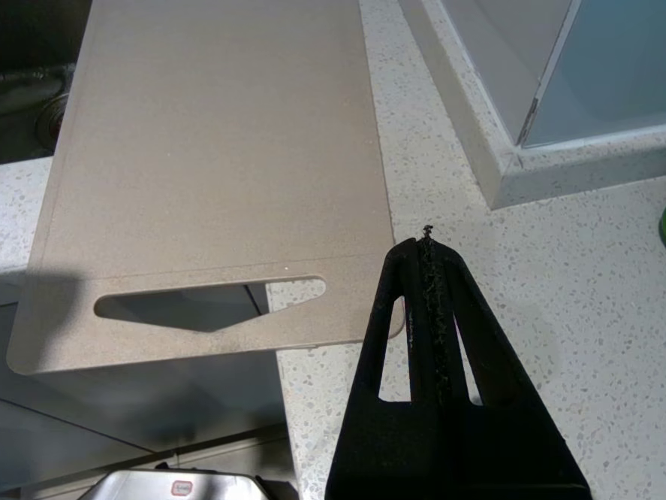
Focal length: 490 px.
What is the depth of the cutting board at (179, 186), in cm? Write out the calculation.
Physical span: about 25.0 cm
Endpoints: (46, 186), (384, 186)
Span in pixels = 384 - 46 = 338 px
Depth = focal length * physical span / span in pixels = 490 * 25.0 / 338 = 36.2 cm
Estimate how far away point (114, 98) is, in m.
0.395
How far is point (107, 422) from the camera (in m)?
0.747
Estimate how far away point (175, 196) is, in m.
0.353
